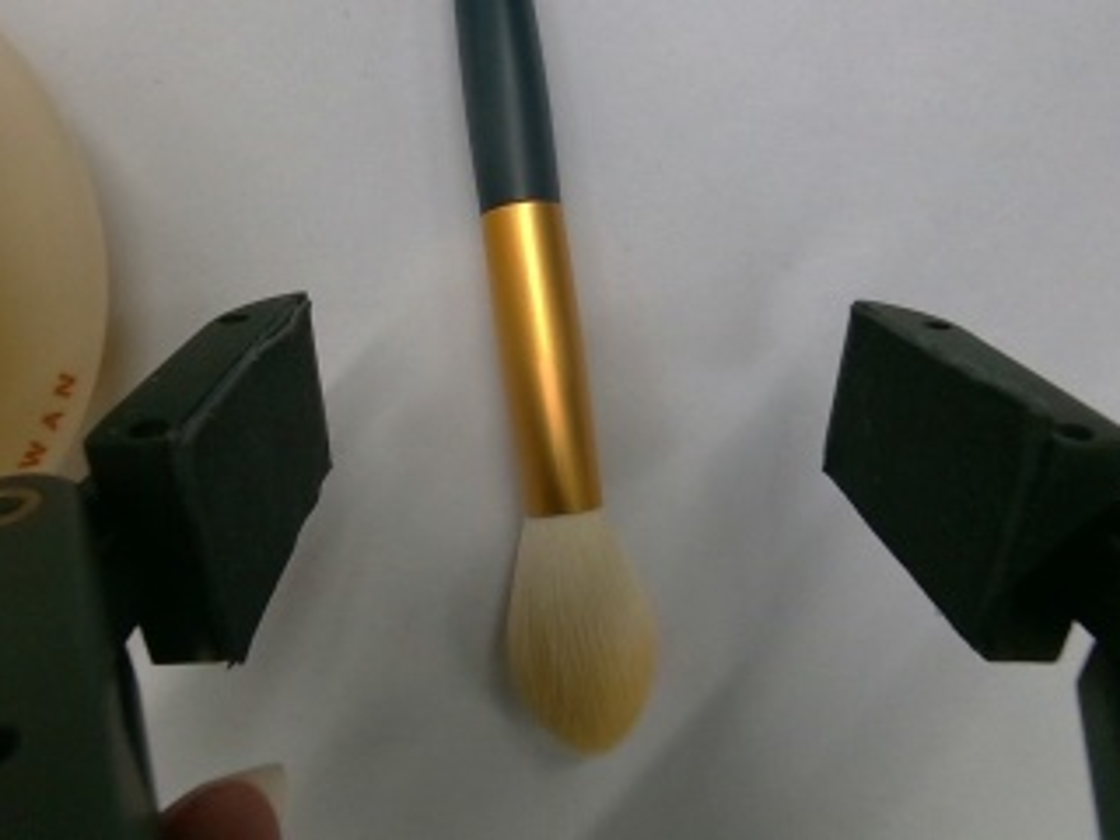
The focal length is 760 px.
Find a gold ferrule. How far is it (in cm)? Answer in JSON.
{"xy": [537, 323], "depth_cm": 11.5}
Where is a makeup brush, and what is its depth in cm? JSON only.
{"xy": [579, 635], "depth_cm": 10.9}
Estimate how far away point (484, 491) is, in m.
0.12
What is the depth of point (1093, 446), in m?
0.07
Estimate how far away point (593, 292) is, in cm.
12.4
